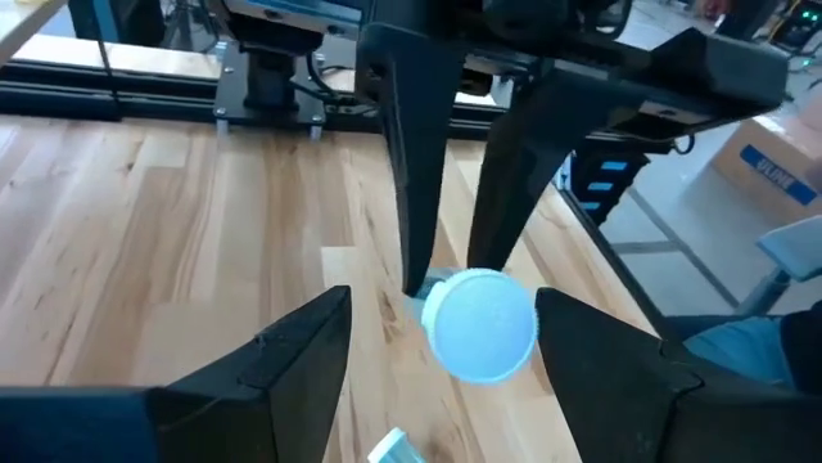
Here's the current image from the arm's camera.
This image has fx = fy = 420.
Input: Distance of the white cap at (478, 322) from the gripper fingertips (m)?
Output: 0.018 m
